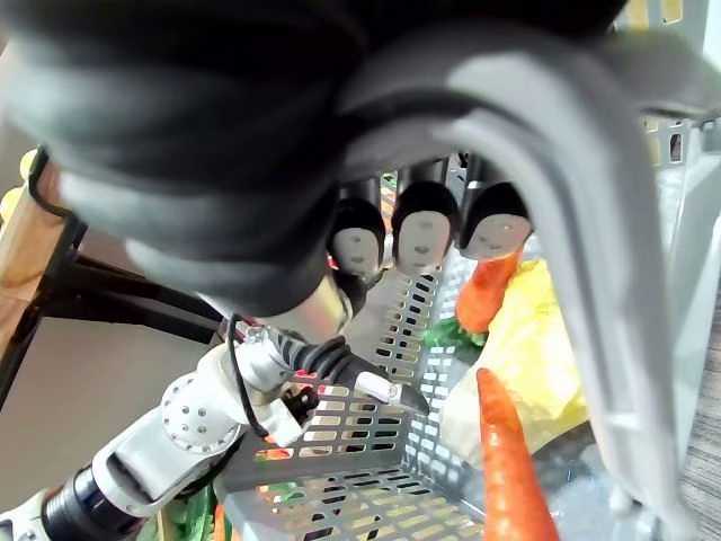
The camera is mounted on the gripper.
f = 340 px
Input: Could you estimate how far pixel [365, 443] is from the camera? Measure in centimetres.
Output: 37.0 centimetres.
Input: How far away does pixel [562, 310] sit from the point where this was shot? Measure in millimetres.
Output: 64 millimetres.
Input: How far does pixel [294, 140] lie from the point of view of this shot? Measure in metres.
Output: 0.056 metres.
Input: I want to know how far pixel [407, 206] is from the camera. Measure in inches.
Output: 3.8 inches.
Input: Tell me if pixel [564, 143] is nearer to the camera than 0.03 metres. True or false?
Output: False.
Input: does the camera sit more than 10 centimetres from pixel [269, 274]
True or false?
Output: False.
